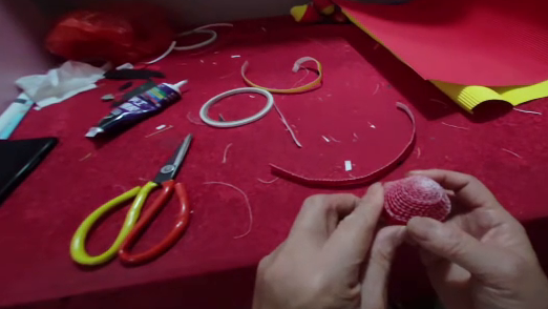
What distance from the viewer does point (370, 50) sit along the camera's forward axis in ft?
1.527

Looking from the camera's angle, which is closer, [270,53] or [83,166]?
[83,166]

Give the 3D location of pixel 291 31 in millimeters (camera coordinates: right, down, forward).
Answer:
(25, -281, 555)

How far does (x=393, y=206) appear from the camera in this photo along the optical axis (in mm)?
197

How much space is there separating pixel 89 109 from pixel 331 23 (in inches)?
15.55

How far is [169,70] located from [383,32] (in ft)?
1.106

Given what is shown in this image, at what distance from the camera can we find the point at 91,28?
20.49 inches

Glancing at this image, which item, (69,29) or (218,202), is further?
(69,29)

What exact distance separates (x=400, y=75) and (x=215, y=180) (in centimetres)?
27.2

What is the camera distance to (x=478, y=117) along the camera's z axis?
0.315m

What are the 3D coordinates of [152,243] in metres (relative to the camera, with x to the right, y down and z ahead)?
(-0.089, 0.090, 0.328)

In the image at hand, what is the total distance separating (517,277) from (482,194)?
6.3 centimetres

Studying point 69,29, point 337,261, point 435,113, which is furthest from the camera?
point 69,29

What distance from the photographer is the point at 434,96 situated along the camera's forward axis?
35.4 cm

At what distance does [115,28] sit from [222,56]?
15.7 cm

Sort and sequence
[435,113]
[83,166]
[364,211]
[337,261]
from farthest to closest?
[83,166] → [435,113] → [364,211] → [337,261]

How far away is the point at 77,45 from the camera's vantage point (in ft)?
1.759

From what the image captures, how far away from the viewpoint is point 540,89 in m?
0.311

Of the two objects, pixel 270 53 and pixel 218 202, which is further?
pixel 270 53

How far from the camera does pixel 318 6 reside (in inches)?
22.27

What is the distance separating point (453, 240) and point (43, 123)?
520 mm

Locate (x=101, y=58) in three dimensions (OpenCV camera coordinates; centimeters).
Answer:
(-25.8, -20.1, 58.0)

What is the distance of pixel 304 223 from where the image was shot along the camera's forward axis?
19.3cm
